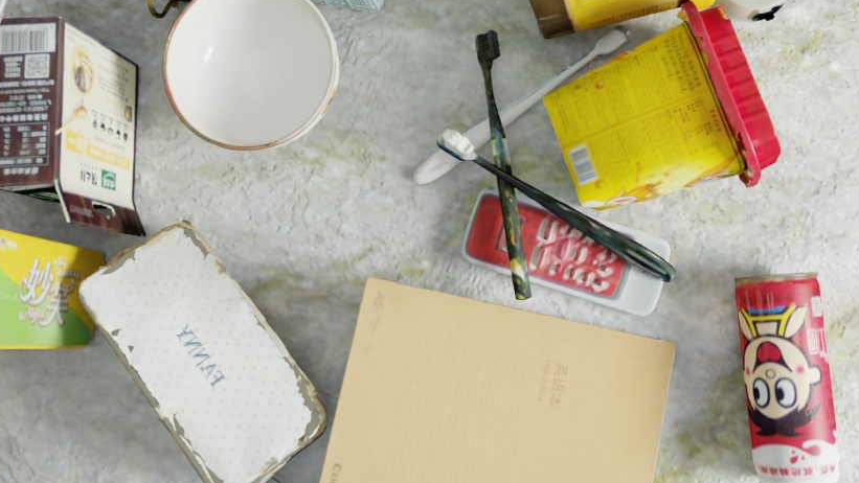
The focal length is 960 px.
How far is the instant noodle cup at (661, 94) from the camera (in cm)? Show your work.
Edges: (562, 152), (754, 80)
Actual span ≈ 13.2 cm
Span in the image = √((754 - 562)² + (152 - 80)²) = 205 px
Distance = focal length · actual span / span in the image = 960 · 13.2 / 205 = 61.8 cm
